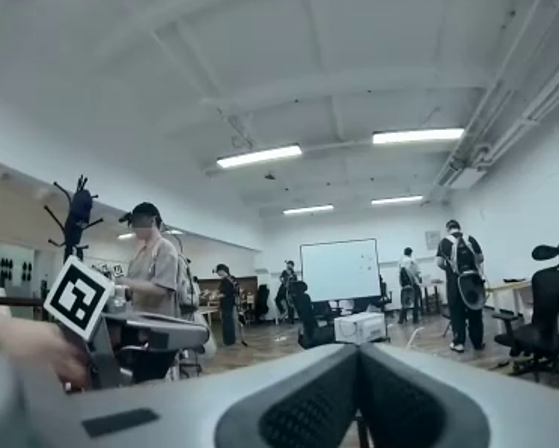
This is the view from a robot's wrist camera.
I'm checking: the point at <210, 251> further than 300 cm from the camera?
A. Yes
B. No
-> A.
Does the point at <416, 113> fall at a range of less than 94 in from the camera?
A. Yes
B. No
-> B.
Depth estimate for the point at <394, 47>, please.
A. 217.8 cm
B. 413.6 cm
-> A.
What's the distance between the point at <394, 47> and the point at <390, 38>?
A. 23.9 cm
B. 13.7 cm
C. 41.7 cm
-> B.
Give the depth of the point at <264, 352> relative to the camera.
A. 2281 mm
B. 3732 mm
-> B.
